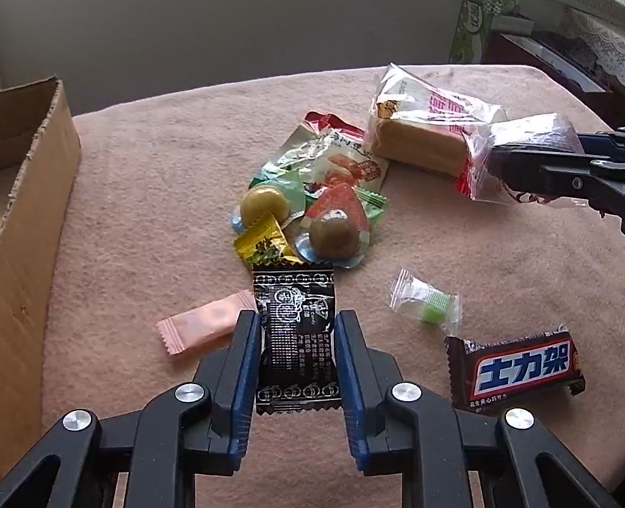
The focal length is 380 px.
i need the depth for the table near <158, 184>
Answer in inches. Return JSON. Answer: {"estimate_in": 8.9}
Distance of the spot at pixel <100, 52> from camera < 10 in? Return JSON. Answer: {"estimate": false}
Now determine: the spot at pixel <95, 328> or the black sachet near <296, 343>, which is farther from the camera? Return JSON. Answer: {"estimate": "spot at pixel <95, 328>"}
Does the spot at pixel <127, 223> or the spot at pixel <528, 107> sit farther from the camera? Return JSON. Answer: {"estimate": "spot at pixel <528, 107>"}
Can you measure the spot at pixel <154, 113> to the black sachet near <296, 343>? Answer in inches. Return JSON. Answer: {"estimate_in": 10.1}
